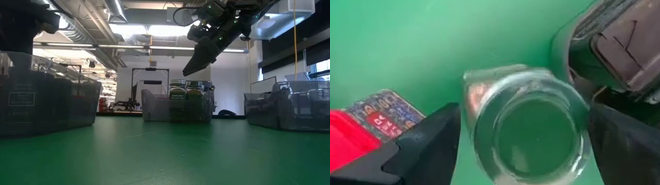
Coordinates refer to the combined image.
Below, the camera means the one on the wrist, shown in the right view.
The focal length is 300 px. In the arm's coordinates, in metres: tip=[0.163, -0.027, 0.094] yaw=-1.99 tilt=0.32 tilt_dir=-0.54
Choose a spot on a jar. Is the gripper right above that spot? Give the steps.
Jar: at (531, 136)
Where the gripper would land: (516, 115)
Offset right in the image ≈ 0.004 m
Offset up in the image ≈ -0.006 m
Image right, in the arm's axes = (cos(yaw), sin(yaw)) = (cos(-1.99), sin(-1.99)) = (-0.407, -0.913)
Image up, in the arm's axes = (-sin(yaw), cos(yaw)) = (0.913, -0.407)
Move = offset right × image right + offset up × image up = 0.004 × (-0.407, -0.913) + (-0.006) × (0.913, -0.407) = (-0.007, -0.001) m
Goal = tip + move = (0.163, -0.027) + (-0.007, -0.001) = (0.156, -0.028) m
Length of the move = √((-0.007)² + (-0.001)²) = 0.007 m
Lined up (within 0.02 m)? 0.007 < 0.02, so yes
